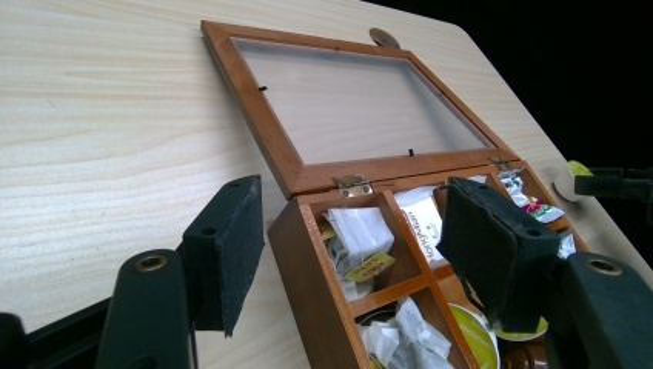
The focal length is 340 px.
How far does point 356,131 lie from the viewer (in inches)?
12.47

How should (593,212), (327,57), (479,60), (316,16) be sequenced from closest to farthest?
(327,57) → (316,16) → (593,212) → (479,60)

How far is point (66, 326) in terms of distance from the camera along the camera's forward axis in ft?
0.192

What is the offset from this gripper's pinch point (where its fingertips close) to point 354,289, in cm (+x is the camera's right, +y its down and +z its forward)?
(0.8, 5.7, 9.0)

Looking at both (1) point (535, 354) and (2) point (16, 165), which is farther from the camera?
(1) point (535, 354)

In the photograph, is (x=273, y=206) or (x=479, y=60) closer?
(x=273, y=206)

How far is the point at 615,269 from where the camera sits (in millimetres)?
61

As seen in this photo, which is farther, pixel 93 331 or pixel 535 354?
pixel 535 354

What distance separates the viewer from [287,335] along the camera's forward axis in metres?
0.194

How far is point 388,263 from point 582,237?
339 mm

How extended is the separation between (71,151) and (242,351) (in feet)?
0.494

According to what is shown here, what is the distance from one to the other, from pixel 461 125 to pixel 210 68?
0.979ft

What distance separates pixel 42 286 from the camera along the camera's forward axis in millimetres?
155

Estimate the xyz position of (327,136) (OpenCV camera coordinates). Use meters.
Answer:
(0.000, -0.043, 0.295)

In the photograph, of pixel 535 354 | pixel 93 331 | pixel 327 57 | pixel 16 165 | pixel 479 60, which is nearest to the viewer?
pixel 93 331

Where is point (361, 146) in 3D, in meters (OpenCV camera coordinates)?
(0.032, -0.035, 0.309)

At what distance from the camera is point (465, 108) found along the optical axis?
36.5 cm

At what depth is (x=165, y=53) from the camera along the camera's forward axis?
0.863 ft

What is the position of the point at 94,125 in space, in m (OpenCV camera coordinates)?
(-0.145, -0.037, 0.207)

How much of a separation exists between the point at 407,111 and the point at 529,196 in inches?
5.91

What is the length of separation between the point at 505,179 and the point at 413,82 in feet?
0.579

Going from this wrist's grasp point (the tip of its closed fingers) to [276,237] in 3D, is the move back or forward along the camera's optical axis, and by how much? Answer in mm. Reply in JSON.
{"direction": "forward", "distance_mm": 95}

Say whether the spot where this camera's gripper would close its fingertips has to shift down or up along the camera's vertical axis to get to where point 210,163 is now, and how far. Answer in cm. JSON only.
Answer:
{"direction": "up", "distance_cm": 2.2}

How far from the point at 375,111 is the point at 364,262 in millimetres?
201

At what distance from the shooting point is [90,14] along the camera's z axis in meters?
0.249

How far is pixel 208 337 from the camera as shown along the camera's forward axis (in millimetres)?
175

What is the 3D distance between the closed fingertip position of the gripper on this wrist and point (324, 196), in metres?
0.080
